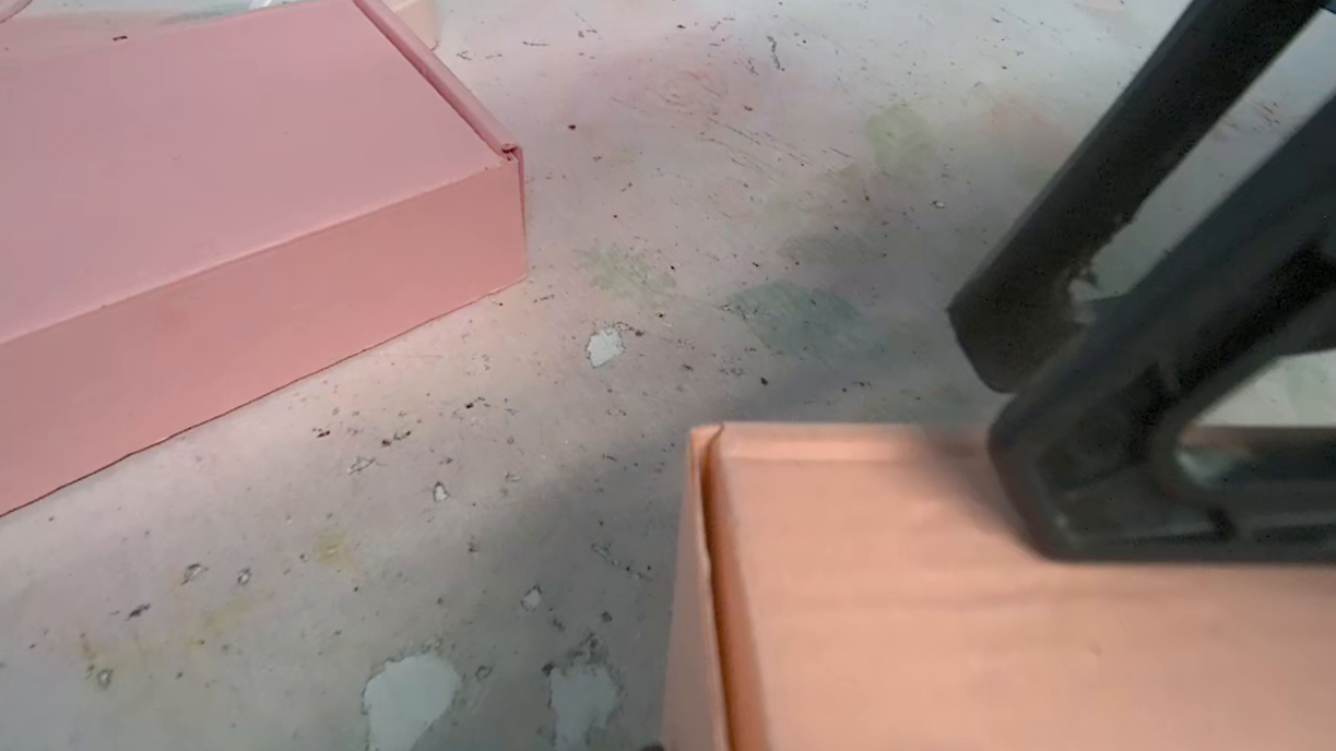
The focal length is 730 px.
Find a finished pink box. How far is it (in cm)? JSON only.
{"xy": [37, 257], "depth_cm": 16.0}
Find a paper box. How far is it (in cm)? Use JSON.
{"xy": [1064, 676], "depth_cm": 6.6}
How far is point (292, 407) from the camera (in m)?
0.19
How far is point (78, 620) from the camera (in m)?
0.16
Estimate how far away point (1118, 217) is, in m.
0.09
